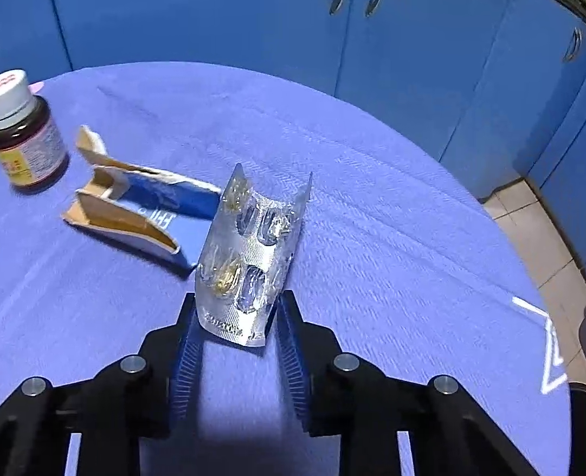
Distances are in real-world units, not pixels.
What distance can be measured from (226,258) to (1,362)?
0.399 ft

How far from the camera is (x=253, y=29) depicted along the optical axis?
0.36 metres

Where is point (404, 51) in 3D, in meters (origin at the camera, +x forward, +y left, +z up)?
(0.461, -0.194, 0.296)

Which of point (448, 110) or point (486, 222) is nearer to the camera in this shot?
point (486, 222)

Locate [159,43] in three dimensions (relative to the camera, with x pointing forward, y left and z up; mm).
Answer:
(323, 152, 233)

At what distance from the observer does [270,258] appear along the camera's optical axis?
0.447 feet

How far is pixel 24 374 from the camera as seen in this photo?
10.3 cm

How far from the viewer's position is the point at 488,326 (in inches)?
5.98

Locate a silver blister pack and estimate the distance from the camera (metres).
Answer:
(256, 244), 0.137 metres

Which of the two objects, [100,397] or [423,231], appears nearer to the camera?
[100,397]

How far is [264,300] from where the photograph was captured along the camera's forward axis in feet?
0.42

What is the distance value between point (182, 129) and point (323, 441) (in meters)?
0.19

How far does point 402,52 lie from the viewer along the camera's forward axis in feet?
1.52

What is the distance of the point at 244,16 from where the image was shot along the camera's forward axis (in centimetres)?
33.6

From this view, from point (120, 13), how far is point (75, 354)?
0.35 meters

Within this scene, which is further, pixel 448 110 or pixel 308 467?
pixel 448 110

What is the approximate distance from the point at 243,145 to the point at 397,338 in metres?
0.14

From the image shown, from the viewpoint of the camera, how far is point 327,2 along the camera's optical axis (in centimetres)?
35.4
